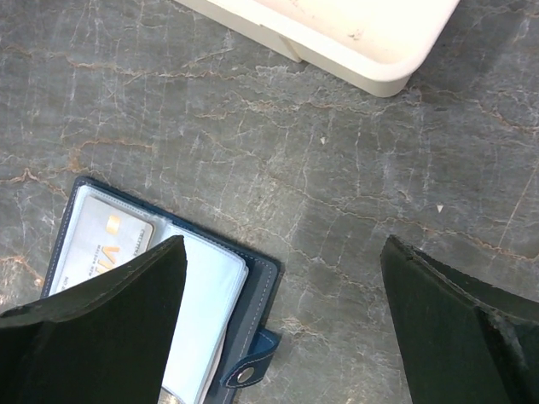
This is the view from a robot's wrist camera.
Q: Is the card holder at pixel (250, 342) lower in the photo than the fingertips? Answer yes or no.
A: Yes.
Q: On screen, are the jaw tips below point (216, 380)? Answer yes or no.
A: No.
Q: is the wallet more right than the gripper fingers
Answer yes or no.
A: No.
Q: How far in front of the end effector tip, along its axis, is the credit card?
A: Around 51 mm.
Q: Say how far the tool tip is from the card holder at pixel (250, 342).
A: Around 92 mm.
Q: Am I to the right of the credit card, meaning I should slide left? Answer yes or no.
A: Yes.
